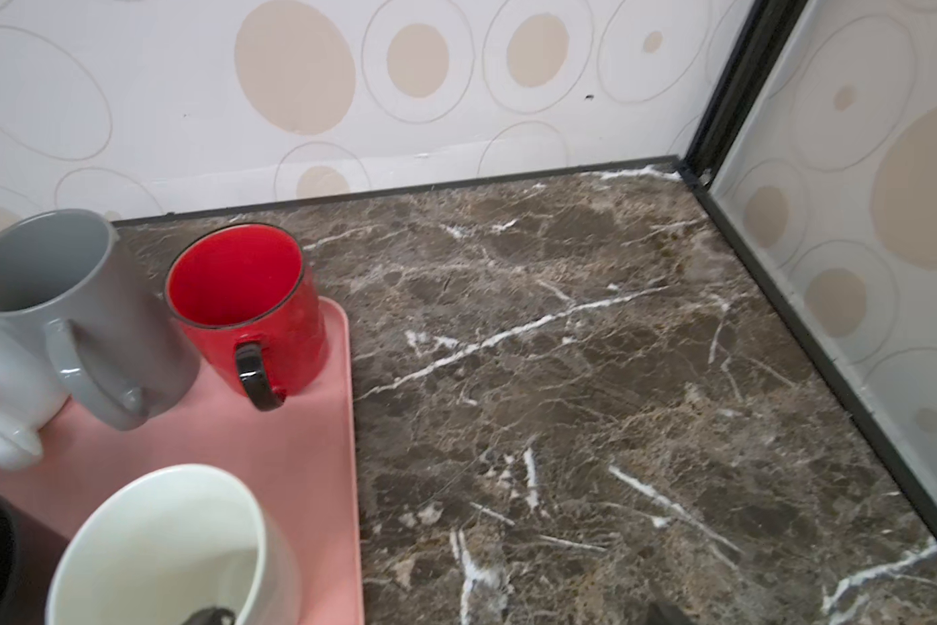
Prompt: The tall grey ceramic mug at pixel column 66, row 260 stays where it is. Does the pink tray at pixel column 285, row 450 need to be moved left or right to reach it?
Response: Left

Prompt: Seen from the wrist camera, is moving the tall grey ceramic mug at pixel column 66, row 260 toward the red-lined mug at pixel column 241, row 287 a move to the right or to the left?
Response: Right

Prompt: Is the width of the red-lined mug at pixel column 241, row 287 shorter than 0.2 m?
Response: Yep

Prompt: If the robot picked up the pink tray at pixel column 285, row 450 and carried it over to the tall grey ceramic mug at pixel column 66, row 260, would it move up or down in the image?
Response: Up

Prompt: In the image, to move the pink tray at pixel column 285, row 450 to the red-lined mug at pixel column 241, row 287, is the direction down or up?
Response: Up

